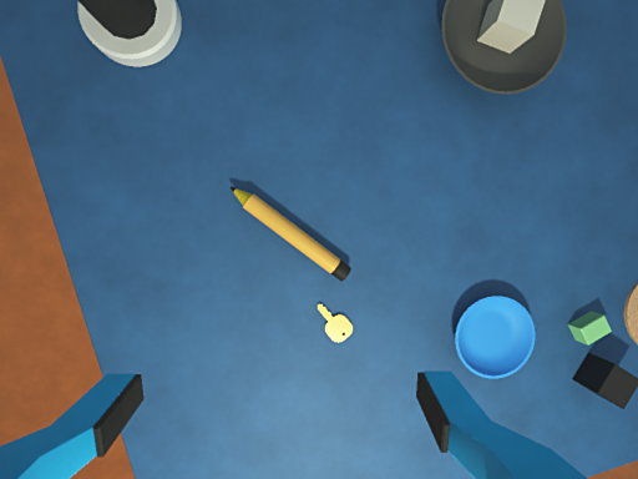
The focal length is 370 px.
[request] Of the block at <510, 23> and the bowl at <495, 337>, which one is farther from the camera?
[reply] the bowl
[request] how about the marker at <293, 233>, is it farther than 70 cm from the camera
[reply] no
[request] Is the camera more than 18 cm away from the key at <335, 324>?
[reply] yes
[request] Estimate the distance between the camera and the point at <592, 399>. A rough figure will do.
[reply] 42 cm
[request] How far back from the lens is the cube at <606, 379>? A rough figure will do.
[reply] 38 cm
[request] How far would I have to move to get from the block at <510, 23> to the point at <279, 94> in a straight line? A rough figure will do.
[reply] 23 cm
